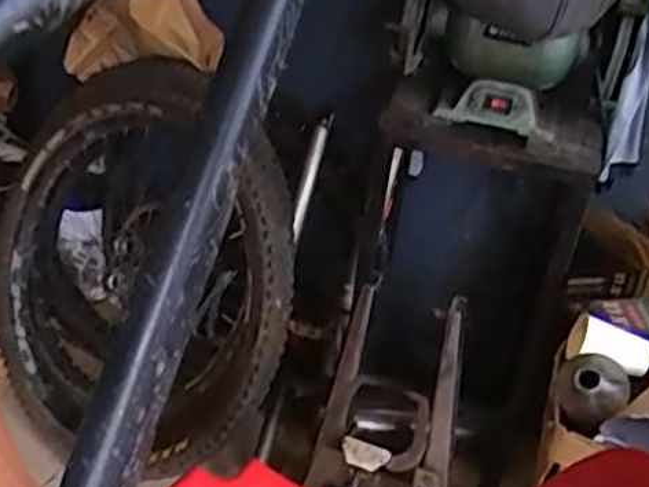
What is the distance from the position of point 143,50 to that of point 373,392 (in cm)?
71.4

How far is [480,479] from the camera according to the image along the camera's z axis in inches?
58.05

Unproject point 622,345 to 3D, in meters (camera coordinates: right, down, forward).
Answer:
(0.391, 0.135, 1.127)

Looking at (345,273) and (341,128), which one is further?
(345,273)

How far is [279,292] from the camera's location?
124.9 cm

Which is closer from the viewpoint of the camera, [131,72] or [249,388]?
[249,388]

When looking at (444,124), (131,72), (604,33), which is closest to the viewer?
(604,33)

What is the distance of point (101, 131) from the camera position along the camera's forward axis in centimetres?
144.7

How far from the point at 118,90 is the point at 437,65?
604 millimetres

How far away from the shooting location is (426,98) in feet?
3.842

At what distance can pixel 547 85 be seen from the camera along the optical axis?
108.9cm

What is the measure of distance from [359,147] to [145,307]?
1.026 metres

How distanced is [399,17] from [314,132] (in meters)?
0.335

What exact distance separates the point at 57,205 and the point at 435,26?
2.742ft

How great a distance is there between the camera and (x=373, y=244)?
136.0cm

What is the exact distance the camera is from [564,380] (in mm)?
1064

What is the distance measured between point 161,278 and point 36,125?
1.436m

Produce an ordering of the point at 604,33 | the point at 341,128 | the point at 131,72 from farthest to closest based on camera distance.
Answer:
the point at 131,72 → the point at 341,128 → the point at 604,33

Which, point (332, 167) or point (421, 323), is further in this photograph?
point (421, 323)

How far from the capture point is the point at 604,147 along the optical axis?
115.2 cm

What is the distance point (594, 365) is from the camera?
3.369ft

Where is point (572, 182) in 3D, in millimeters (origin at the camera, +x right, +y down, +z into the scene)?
(302, -75, 1044)

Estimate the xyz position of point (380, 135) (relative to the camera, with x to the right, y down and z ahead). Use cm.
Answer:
(7.6, -14.9, 117.0)
